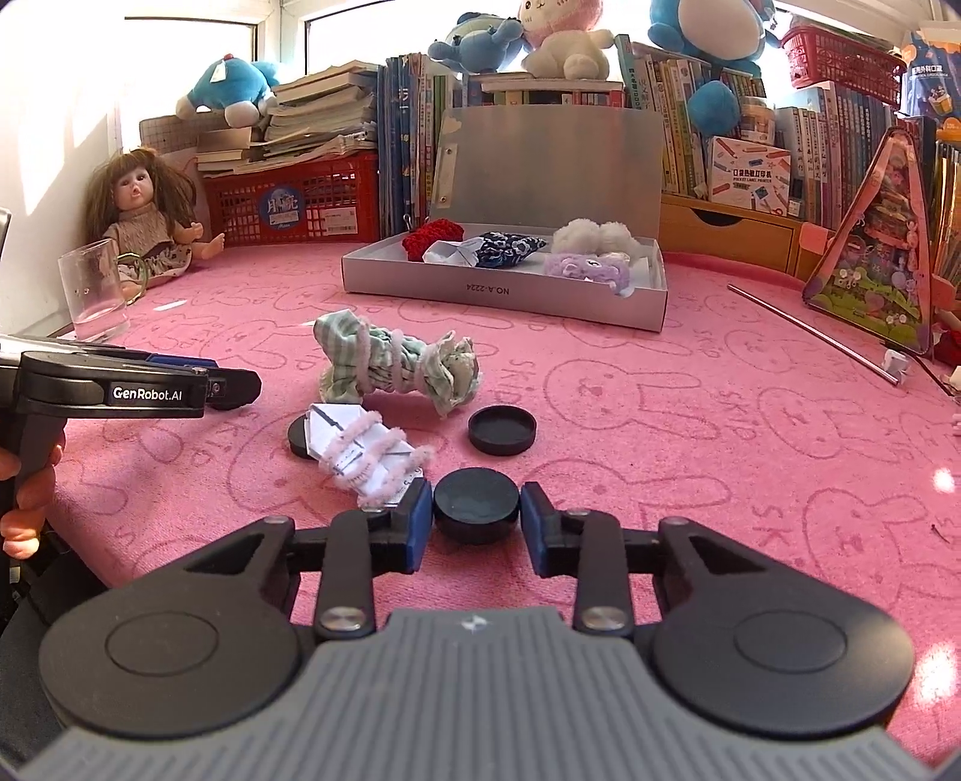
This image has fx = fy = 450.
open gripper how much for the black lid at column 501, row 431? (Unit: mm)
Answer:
about 34 mm
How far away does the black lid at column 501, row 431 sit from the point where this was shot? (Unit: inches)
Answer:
about 8.6 in
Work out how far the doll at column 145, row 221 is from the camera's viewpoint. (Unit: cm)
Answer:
about 50.1 cm
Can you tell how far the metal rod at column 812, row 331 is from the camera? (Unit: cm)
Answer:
about 34.5 cm
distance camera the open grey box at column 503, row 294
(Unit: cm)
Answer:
about 36.3 cm
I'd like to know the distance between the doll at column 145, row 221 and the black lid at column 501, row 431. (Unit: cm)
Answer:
about 63.4 cm
